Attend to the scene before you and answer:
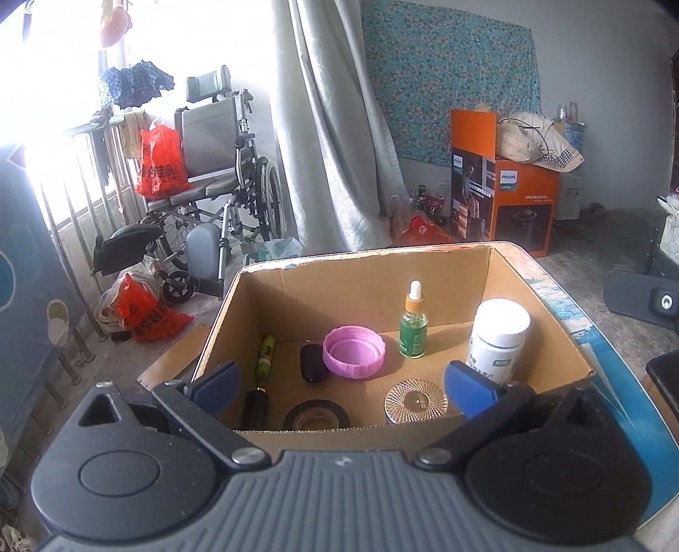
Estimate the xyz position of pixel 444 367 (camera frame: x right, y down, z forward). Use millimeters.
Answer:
(123, 94, 361)

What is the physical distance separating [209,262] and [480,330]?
992mm

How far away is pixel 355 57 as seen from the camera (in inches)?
39.67

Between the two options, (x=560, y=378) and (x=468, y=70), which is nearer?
(x=560, y=378)

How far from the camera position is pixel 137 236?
920mm

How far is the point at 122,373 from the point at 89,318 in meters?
0.375

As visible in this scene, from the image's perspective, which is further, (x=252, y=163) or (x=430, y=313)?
(x=252, y=163)

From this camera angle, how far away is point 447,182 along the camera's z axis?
6.510 ft

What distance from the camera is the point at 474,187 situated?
4.740ft

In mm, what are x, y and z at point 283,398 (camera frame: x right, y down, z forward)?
(-67, 124, 343)

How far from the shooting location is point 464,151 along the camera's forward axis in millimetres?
1451

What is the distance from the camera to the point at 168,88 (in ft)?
3.821

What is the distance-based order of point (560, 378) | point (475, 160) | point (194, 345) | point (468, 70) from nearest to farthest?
point (560, 378)
point (194, 345)
point (475, 160)
point (468, 70)

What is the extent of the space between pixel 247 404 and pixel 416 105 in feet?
6.511

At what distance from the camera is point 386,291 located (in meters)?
0.393

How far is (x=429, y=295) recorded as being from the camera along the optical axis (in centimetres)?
39.7

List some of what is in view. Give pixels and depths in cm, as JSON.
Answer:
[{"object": "black cylinder", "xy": [255, 407], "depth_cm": 31.5}, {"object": "pink lid", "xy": [354, 350], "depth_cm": 39.4}, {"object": "open cardboard box", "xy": [271, 309], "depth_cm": 40.1}, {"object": "small yellow-green tube", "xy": [265, 356], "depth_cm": 38.5}, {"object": "green dropper bottle", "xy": [413, 327], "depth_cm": 35.4}, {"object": "white-capped supplement bottle", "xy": [499, 335], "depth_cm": 24.9}]

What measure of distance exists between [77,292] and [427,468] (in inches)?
62.09
